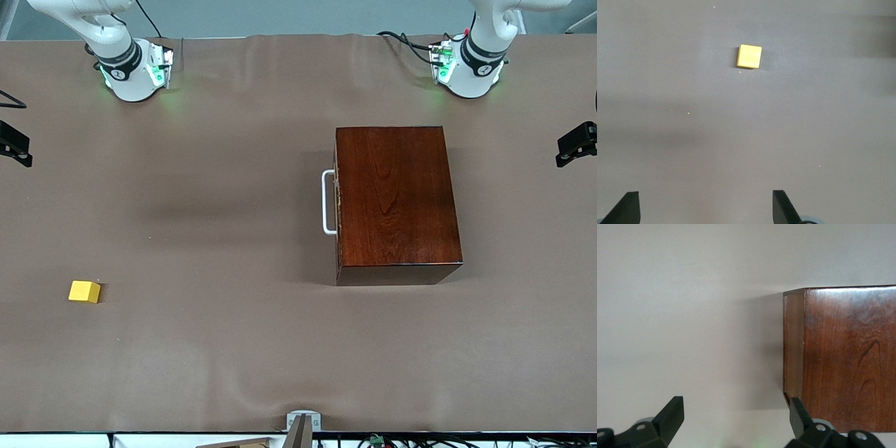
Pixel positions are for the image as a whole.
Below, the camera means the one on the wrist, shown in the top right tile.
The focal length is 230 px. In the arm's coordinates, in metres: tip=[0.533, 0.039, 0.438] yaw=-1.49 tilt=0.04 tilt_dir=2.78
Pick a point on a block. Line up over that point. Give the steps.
Block: at (749, 56)
Spot straight below the gripper: (718, 110)
Error right in the image ≈ 0.076 m
Error up in the image ≈ 0.132 m
Image right, in the arm's axes = (cos(yaw), sin(yaw)) = (cos(-1.49), sin(-1.49)) = (0.081, -0.997)
Image up, in the arm's axes = (-sin(yaw), cos(yaw)) = (0.997, 0.081)
Move = error right · image right + error up · image up = 0.076 · (0.081, -0.997) + 0.132 · (0.997, 0.081) = (0.138, -0.065) m
Goal = tip + move = (0.533, 0.039) + (0.138, -0.065) = (0.671, -0.026) m
Distance to move = √(0.138² + (-0.065)²) = 0.153 m
Lined up to begin with (within 0.02 m)? 0.153 ≥ 0.02, so no
